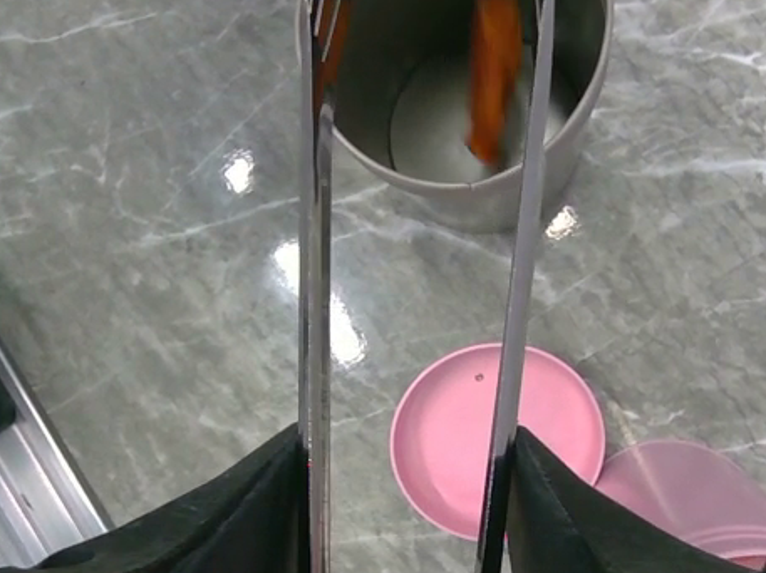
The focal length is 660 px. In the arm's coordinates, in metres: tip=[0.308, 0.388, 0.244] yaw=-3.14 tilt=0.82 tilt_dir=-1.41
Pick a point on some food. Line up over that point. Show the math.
Food: pixel (496, 17)
Where the gripper would land: (487, 367)
Offset right in the picture: about 0.008 m
Offset up in the picture: about 0.159 m
Picture right, in the arm's axes = (cos(yaw), sin(yaw)) = (cos(-3.14), sin(-3.14)) = (-1.000, -0.002)
Picture up, in the arm's axes = (-sin(yaw), cos(yaw)) = (0.002, -1.000)
Move = offset right * picture right + offset up * picture up = 0.008 * (-1.000, -0.002) + 0.159 * (0.002, -1.000) = (-0.008, -0.159) m
Target = tip + move = (0.308, 0.388) + (-0.008, -0.159) = (0.300, 0.229) m
Length of the move = sqrt((-0.008)^2 + (-0.159)^2) = 0.159 m
Lined up before the move (within 0.02 m)? 0.159 >= 0.02, so no
